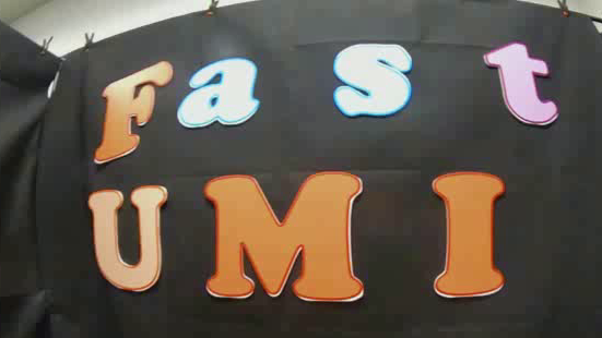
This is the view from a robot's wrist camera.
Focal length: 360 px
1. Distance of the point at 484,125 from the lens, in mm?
734 mm
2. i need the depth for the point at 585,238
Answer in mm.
599 mm
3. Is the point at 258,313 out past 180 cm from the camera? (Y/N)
N
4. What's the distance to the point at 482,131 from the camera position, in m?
0.731 m
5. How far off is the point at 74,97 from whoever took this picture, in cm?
96.9 cm
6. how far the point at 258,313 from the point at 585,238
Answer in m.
0.788 m
